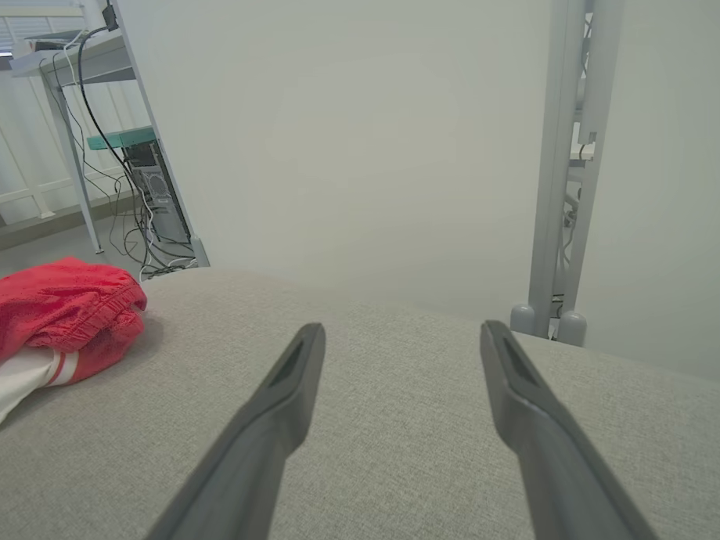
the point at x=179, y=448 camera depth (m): 0.26
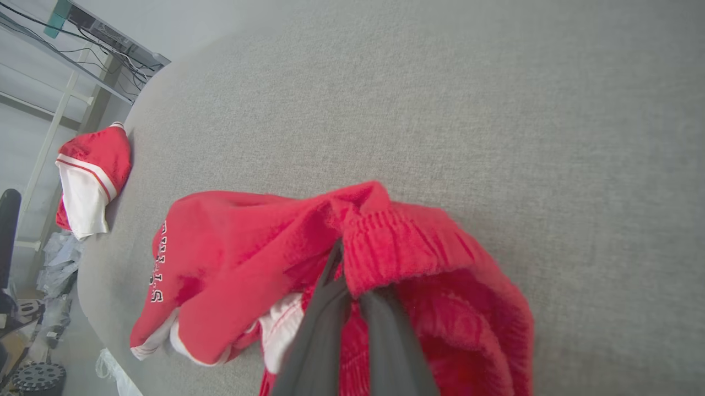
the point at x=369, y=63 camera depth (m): 0.20
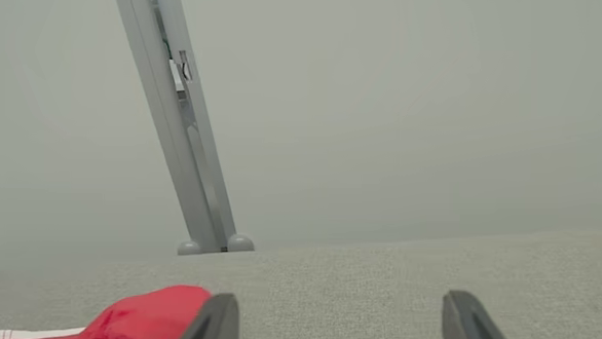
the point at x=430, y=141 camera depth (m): 0.67
